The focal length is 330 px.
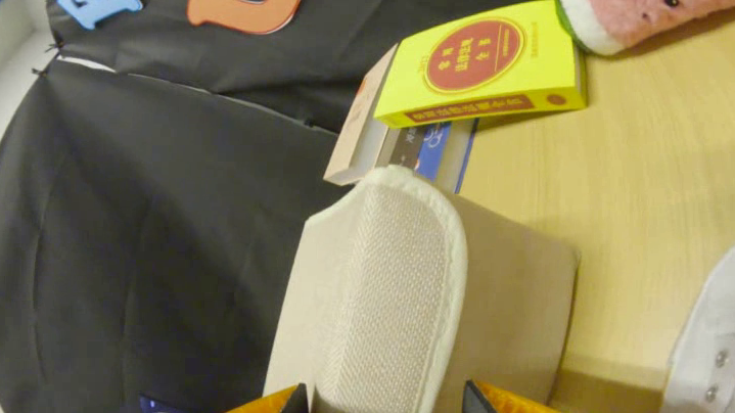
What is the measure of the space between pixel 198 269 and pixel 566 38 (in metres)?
1.029

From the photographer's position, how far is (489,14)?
1.100 feet

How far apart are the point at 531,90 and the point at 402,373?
0.287m

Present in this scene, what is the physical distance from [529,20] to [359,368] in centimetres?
40.7

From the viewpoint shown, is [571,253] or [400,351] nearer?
[400,351]

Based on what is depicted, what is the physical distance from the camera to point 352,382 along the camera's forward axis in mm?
112

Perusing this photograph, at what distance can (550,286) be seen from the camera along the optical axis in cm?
18.2

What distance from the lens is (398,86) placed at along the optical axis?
1.364 ft

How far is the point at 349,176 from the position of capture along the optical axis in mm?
511

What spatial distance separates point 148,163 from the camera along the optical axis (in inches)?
33.65

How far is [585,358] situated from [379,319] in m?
0.167

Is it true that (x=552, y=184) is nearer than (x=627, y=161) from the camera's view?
No

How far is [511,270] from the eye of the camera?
163 mm

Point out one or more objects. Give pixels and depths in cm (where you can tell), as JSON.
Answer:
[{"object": "wooden table", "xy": [678, 174]}, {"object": "beige fabric storage box", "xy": [519, 317], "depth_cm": 16.1}, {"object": "black cloth wall", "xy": [136, 225], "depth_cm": 83.3}, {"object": "yellow book", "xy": [484, 61], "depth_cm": 31.4}]

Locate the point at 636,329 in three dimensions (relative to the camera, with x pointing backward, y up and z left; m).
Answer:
(-0.142, -0.085, -0.171)

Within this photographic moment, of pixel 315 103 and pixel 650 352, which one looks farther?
pixel 315 103

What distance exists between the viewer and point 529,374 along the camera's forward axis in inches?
6.29

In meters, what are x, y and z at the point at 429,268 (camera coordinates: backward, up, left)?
(-0.131, -0.029, -0.025)
